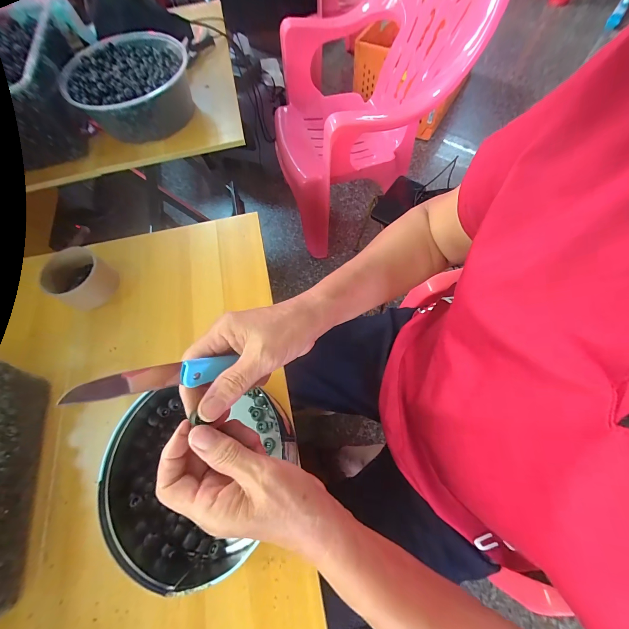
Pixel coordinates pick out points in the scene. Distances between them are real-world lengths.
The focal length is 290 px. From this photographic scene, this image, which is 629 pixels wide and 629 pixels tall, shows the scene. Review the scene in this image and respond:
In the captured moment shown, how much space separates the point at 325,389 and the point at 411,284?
232 mm

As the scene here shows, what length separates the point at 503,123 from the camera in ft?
4.112

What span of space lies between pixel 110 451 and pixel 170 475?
143 millimetres

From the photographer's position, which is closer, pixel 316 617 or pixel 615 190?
pixel 615 190

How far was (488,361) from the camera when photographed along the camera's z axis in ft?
0.722

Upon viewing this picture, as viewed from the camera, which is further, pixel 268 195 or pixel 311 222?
pixel 268 195

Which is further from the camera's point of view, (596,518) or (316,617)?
(316,617)

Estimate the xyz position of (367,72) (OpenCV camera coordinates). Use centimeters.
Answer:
(21.0, -96.8, 116.7)

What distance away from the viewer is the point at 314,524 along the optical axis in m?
0.206

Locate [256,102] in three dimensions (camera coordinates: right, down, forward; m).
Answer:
(-0.205, -0.743, 1.021)

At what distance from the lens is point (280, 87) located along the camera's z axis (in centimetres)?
110.6

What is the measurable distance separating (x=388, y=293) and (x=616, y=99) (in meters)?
0.228

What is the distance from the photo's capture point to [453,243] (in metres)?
0.324

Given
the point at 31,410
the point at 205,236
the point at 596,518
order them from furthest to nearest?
the point at 205,236
the point at 31,410
the point at 596,518

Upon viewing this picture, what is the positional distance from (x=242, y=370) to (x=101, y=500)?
20.5 centimetres

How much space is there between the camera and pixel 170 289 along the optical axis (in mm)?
457

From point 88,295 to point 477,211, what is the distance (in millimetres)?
506

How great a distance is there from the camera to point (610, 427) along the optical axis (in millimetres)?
144

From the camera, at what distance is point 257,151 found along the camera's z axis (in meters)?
1.181

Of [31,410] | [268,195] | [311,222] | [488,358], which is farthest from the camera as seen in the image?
[268,195]

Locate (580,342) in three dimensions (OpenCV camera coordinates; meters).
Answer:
(0.149, 0.016, 0.163)

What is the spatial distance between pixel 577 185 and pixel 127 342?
0.506 metres

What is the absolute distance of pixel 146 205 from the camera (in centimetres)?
113.7
